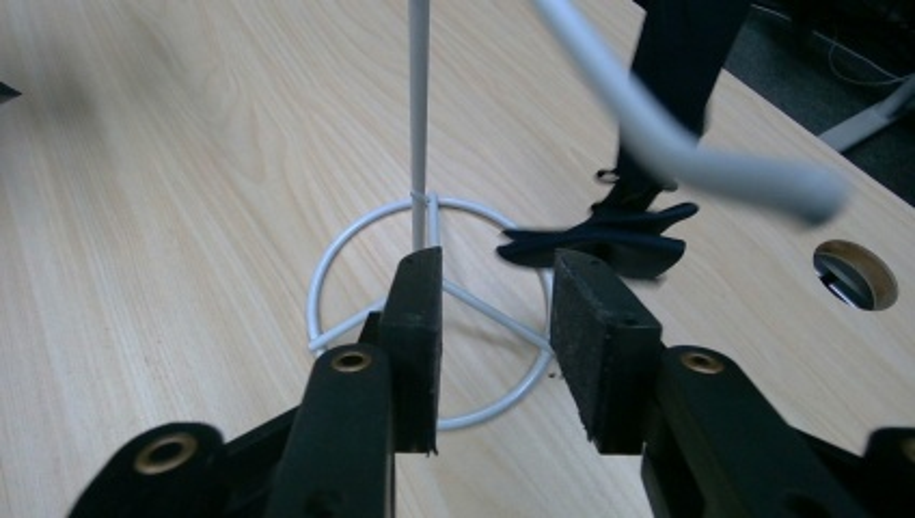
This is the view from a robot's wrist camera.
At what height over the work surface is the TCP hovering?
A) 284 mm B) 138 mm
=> B
